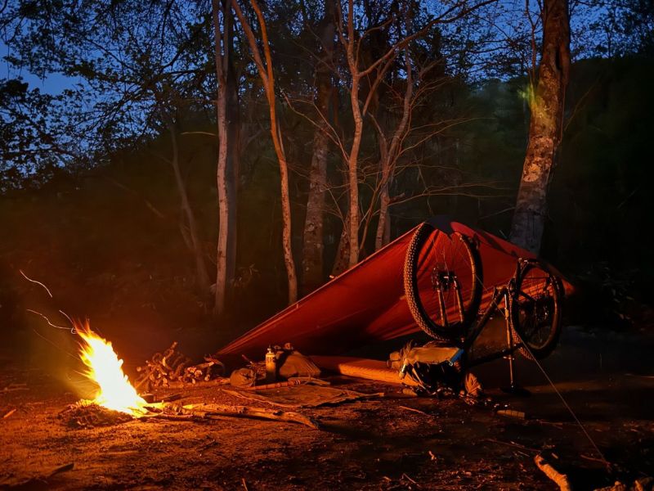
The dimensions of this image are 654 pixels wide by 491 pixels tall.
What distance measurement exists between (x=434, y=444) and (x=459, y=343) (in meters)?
1.52

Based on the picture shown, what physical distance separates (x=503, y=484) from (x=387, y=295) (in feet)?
9.96

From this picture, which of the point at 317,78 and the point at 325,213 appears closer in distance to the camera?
the point at 317,78

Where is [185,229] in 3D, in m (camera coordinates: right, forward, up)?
(-3.75, 15.16, 0.42)

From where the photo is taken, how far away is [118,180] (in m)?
17.1

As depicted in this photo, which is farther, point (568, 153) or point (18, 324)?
point (568, 153)

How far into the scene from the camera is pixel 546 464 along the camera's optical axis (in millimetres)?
3002

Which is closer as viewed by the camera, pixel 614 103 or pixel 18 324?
pixel 18 324

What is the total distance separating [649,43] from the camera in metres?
18.1

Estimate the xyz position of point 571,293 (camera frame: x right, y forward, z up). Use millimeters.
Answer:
(2385, 5574, -467)

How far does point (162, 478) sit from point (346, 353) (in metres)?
4.47

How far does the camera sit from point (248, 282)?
43.0 ft

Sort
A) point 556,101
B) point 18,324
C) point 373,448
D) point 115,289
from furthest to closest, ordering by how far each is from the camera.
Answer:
1. point 115,289
2. point 18,324
3. point 556,101
4. point 373,448

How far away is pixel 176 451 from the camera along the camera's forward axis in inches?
134

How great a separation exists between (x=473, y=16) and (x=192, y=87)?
20.3ft

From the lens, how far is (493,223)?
1917cm

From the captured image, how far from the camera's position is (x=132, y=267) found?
1600 centimetres

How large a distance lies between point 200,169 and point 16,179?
5.57m

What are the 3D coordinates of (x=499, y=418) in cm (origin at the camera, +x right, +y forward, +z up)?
(127, 420, -127)

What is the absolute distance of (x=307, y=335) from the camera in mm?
6191

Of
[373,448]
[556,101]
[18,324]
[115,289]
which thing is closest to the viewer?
[373,448]

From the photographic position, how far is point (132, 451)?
3.40m

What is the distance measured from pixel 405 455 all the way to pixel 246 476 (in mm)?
955
